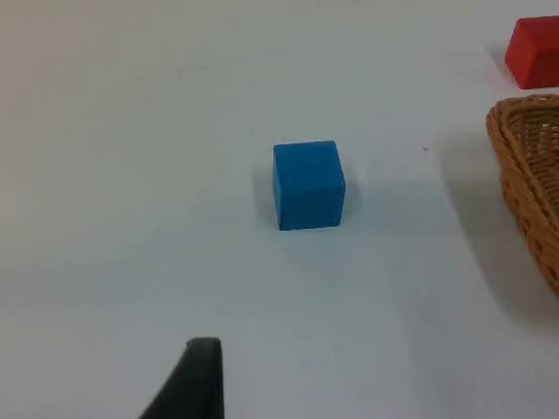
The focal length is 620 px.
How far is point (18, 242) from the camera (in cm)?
49.6
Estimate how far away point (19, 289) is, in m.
0.467
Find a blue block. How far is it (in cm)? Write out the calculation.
Pixel: (309, 186)
Endpoints: (305, 142), (313, 227)
Span in the image = √((313 − 305)² + (227 − 142)²) = 85 px
Actual span ≈ 6.7 cm
Distance from the camera = focal length × actual span / span in the image = 620 × 6.7 / 85 = 48.9 cm
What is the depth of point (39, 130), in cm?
58.1
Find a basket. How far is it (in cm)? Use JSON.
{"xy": [521, 123], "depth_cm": 50.0}
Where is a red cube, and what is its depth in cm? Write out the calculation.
Pixel: (533, 52)
Endpoints: (532, 18), (532, 87)
Span in the image = 87 − 18 = 69 px
Actual span ≈ 6.4 cm
Distance from the camera = focal length × actual span / span in the image = 620 × 6.4 / 69 = 57.5 cm
